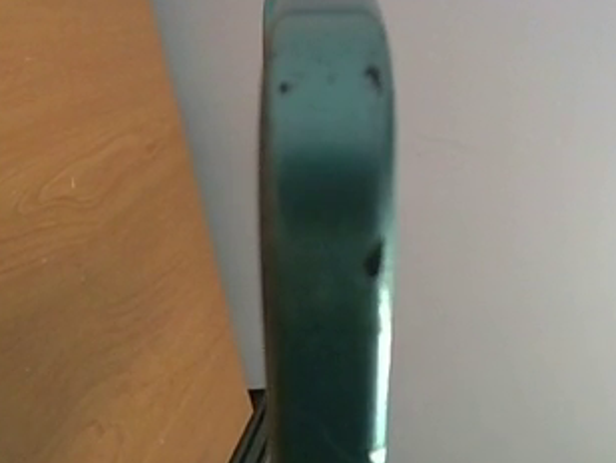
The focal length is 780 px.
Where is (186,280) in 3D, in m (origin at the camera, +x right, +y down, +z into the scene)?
(-0.115, 0.047, 0.740)

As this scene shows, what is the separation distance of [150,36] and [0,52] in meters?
0.264

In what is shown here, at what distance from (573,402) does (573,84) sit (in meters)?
0.344

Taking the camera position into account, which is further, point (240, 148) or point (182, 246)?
point (240, 148)

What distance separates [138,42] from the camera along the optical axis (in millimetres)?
720

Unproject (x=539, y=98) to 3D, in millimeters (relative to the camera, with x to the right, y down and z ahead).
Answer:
(227, -129, 771)

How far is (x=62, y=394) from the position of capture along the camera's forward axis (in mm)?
500

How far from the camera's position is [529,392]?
85.6 centimetres

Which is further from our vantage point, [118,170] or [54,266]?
[118,170]

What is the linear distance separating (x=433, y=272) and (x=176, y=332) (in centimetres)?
29.2

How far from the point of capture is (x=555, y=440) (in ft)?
2.848

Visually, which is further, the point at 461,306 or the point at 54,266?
the point at 461,306

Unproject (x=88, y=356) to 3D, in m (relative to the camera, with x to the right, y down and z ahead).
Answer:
(-0.152, 0.087, 0.539)

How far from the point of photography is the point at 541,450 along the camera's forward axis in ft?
2.868

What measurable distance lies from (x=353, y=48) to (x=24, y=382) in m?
0.452

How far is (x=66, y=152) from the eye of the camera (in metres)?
0.559

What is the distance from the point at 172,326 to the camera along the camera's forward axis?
690 millimetres

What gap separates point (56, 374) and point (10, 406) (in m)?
0.054

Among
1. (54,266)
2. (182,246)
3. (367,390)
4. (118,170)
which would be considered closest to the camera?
(367,390)

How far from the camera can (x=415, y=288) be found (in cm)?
84.3

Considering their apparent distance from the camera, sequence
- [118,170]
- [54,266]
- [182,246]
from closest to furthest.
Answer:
[54,266], [118,170], [182,246]

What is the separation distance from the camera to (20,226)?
0.488 m

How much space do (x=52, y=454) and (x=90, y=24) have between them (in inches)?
13.30
